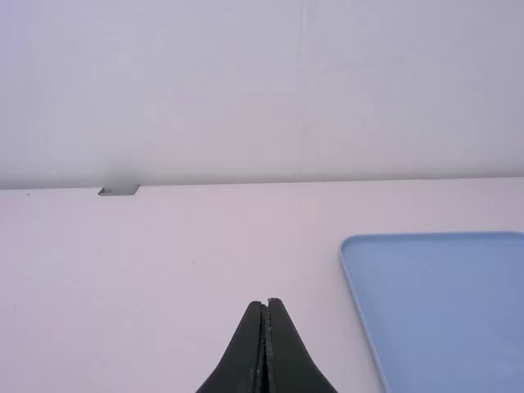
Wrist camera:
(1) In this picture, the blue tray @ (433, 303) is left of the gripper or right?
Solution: right
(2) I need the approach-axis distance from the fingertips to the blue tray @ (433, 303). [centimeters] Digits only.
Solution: 18.7
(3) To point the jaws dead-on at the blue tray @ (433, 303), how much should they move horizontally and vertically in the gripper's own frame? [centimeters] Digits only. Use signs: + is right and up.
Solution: [17.9, -17.3]
